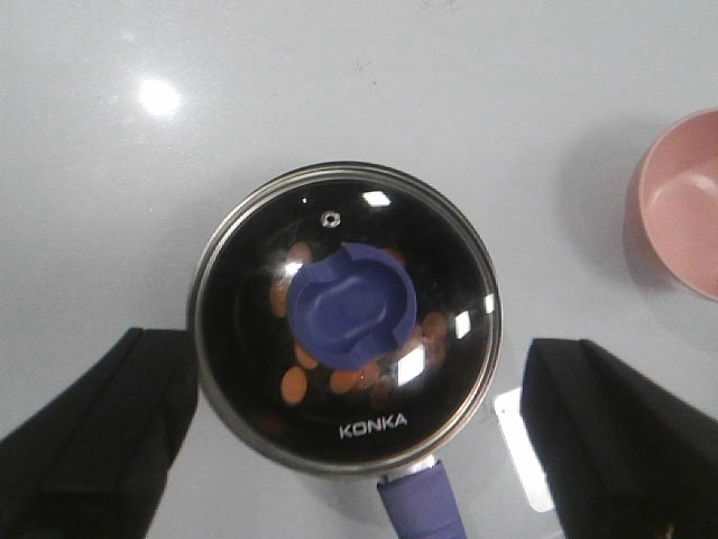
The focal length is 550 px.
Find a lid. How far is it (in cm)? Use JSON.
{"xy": [344, 311], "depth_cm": 26.1}
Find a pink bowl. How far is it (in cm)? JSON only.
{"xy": [679, 167], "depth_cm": 40.4}
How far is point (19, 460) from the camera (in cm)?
7.2
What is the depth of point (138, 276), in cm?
39.0
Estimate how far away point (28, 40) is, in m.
0.41
